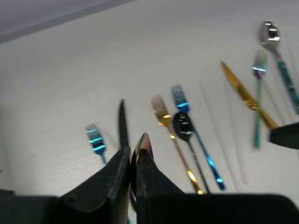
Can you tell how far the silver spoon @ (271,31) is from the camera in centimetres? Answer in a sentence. From the viewpoint of this photo, the silver spoon @ (271,31) is 54.7 centimeters away.
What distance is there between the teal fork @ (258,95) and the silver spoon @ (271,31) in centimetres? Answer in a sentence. The teal fork @ (258,95) and the silver spoon @ (271,31) are 15.4 centimeters apart.
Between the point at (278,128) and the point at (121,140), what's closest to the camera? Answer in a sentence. In the comparison between the point at (278,128) and the point at (121,140), the closer to the camera is the point at (278,128).
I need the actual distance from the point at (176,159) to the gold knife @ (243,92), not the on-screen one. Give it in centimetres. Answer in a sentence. The distance of the point at (176,159) from the gold knife @ (243,92) is about 18.9 centimeters.
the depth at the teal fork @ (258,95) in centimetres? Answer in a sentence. The teal fork @ (258,95) lies at roughly 50.1 centimeters from the camera.
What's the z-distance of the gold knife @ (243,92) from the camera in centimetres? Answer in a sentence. Measured from the camera, the gold knife @ (243,92) is 50.2 centimeters away.
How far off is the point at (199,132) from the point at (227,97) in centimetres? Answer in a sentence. The vector from the point at (227,97) to the point at (199,132) has a length of 9.3 centimeters.
